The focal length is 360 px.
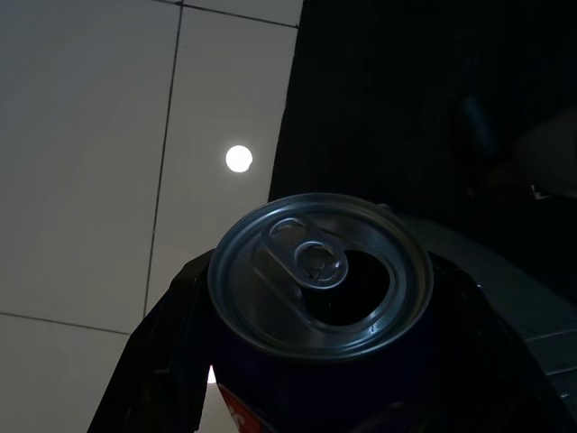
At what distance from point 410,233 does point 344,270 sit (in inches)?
0.81

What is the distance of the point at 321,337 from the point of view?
0.227ft

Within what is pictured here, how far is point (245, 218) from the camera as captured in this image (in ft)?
0.300

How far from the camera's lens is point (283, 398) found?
7.1cm

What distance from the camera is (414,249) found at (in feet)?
0.272

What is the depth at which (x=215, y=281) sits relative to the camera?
80 mm

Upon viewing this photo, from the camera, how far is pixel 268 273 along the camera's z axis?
0.264 ft

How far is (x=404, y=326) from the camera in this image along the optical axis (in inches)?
2.75

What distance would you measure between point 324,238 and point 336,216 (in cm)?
1.1

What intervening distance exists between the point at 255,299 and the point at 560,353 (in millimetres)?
135

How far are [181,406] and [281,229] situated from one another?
0.043 meters

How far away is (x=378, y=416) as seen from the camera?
0.239 feet

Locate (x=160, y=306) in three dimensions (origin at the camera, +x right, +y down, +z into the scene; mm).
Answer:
(-28, 19, 77)

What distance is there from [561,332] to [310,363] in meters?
0.144

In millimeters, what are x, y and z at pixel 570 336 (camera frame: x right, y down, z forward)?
(118, 50, 148)

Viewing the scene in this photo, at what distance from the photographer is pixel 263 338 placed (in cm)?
7.1

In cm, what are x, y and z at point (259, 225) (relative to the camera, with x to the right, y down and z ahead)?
(-0.7, 0.2, 9.0)

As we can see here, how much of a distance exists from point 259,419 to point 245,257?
0.035 metres
